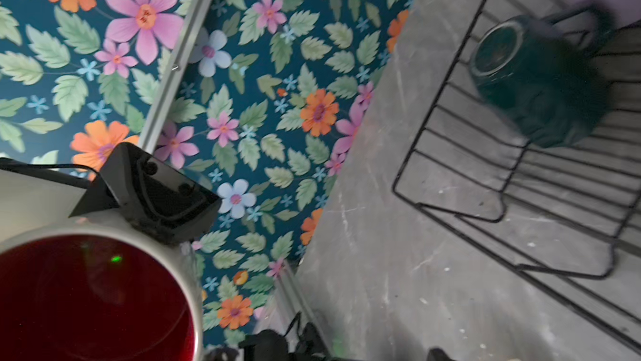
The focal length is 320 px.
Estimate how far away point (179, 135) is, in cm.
66.8
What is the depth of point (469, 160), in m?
0.436
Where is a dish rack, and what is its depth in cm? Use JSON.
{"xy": [620, 220], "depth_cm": 27.5}
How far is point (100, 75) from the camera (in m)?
0.593
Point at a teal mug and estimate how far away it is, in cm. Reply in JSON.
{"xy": [534, 75], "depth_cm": 26.1}
